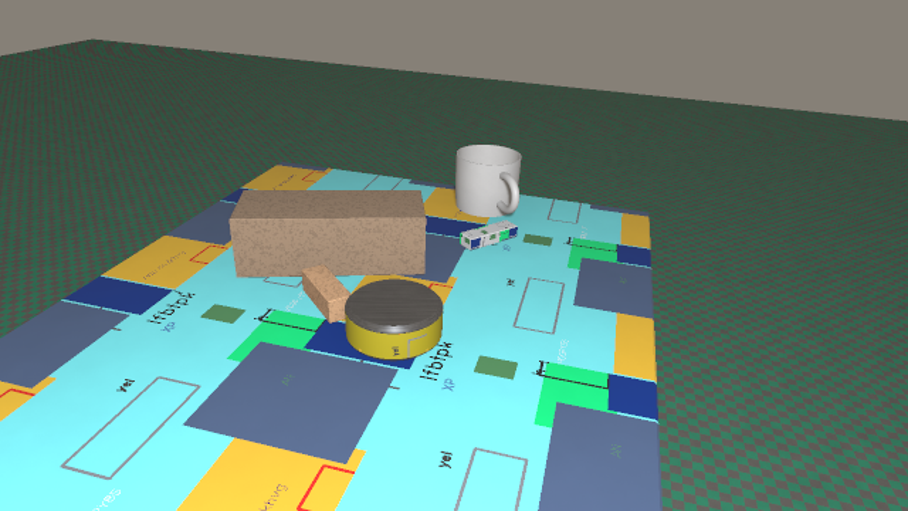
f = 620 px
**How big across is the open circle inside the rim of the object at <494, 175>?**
8.0 centimetres

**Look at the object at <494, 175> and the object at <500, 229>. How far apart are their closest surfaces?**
1.2 centimetres

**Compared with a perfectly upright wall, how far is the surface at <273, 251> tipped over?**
0 deg

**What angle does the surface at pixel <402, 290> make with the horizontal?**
0 deg

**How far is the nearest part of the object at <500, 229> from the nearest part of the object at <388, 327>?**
14.2 centimetres

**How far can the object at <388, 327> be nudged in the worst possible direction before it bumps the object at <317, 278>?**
0.5 centimetres

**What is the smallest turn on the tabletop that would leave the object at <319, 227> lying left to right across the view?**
7 deg

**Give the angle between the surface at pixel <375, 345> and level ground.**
90 deg

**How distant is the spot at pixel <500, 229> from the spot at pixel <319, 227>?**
21.8 centimetres

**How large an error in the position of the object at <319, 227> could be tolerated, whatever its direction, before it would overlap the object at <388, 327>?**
6.5 centimetres

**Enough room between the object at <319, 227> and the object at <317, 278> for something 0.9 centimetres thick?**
yep

